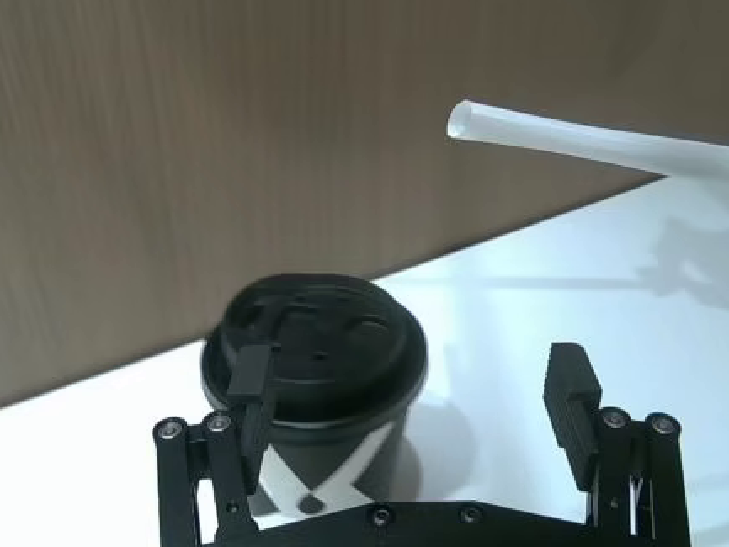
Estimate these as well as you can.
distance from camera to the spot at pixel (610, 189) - 61.9 cm
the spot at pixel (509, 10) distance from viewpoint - 45.1 cm
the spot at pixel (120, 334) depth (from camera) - 40.0 cm
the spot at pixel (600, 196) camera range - 61.6 cm
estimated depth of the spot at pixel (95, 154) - 34.4 cm
